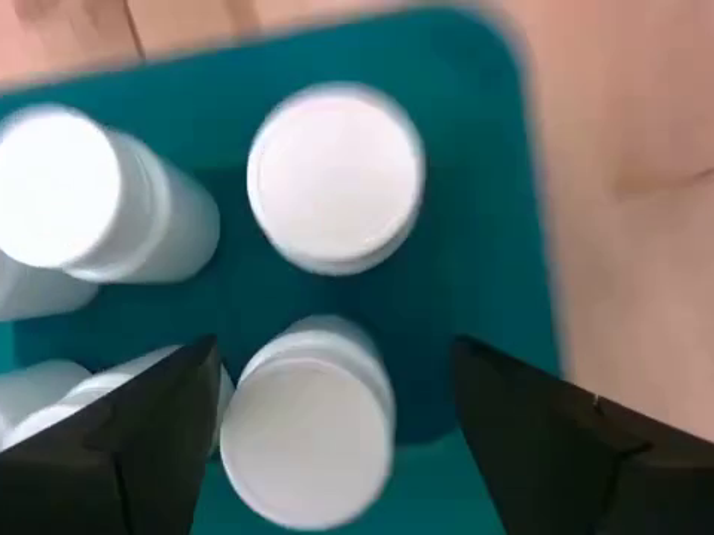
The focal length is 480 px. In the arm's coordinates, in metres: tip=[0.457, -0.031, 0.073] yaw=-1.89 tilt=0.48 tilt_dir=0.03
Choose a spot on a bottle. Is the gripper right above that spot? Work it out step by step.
Bottle: at (311, 424)
Where the gripper would land: (337, 356)
Offset right in the image ≈ -0.005 m
Offset up in the image ≈ -0.013 m
Image right, in the arm's axes = (cos(yaw), sin(yaw)) = (cos(-1.89), sin(-1.89)) = (-0.314, -0.949)
Image up, in the arm's axes = (-sin(yaw), cos(yaw)) = (0.949, -0.314)
Move = offset right × image right + offset up × image up = -0.005 × (-0.314, -0.949) + (-0.013) × (0.949, -0.314) = (-0.011, 0.009) m
New position = tip + move = (0.457, -0.031) + (-0.011, 0.009) = (0.446, -0.022) m
Length of the move = √((-0.011)² + 0.009²) = 0.014 m
Lined up (within 0.02 m)? 0.014 < 0.02, so yes
